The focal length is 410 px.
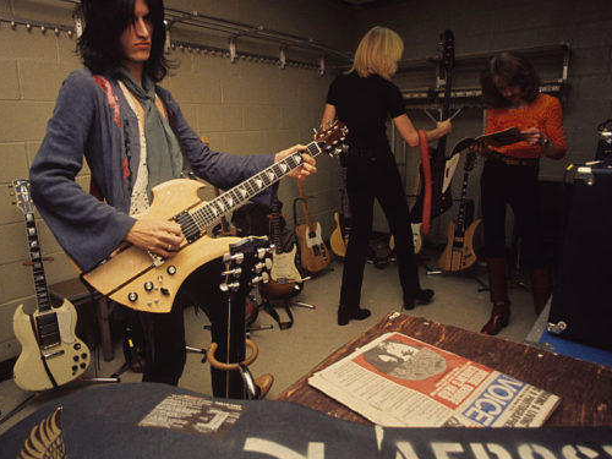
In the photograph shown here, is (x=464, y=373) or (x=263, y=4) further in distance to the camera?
(x=263, y=4)

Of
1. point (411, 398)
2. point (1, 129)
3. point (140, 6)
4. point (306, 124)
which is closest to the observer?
point (411, 398)

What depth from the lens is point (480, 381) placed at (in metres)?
0.63

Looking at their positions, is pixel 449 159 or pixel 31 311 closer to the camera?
pixel 31 311

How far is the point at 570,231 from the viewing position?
3.49 feet

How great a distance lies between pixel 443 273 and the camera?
12.0ft

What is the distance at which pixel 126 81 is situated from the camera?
4.08 feet

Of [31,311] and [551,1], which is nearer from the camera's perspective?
[31,311]

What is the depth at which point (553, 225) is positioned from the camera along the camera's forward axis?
329 cm

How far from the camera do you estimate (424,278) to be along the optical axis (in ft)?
11.7

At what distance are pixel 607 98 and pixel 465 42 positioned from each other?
134 cm

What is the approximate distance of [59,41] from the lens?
2.31 meters

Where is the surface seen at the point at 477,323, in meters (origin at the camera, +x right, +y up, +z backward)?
(1.15, -0.63, -2.74)

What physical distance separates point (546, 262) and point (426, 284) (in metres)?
1.14

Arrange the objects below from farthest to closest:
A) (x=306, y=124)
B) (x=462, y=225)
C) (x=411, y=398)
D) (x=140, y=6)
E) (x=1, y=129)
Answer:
(x=306, y=124), (x=462, y=225), (x=1, y=129), (x=140, y=6), (x=411, y=398)

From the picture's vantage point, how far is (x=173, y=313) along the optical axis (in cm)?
132

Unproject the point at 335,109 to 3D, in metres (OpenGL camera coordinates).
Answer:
(0.19, 0.75, -2.55)

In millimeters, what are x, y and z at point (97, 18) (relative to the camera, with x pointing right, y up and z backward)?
(-578, 583, -1138)

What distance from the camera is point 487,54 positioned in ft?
11.8

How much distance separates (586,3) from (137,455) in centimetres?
439

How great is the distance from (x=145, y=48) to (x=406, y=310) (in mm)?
2370

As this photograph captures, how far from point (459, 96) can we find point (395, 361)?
3.67 m

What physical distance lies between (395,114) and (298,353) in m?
1.54
